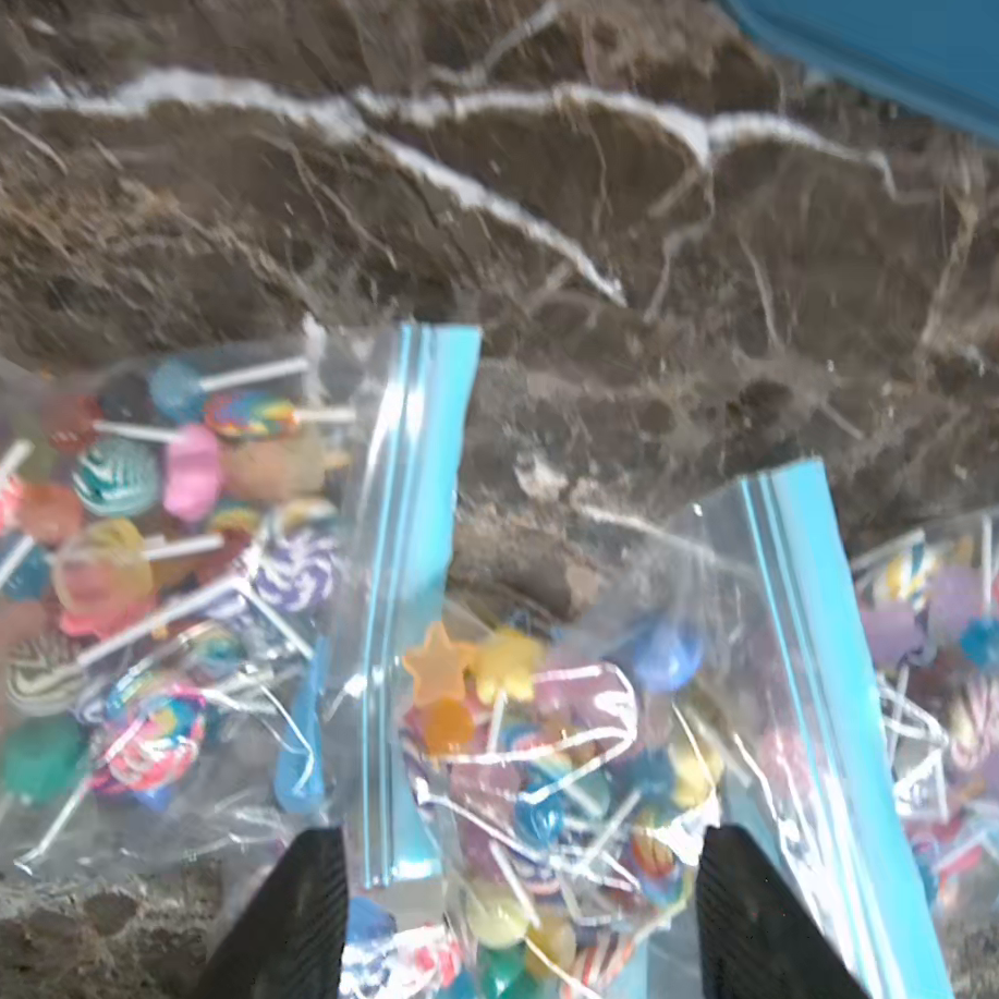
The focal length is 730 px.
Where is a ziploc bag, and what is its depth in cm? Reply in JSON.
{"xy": [175, 512], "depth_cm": 18.6}
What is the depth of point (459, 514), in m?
0.224
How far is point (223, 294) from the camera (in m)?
0.204
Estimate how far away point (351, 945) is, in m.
0.216
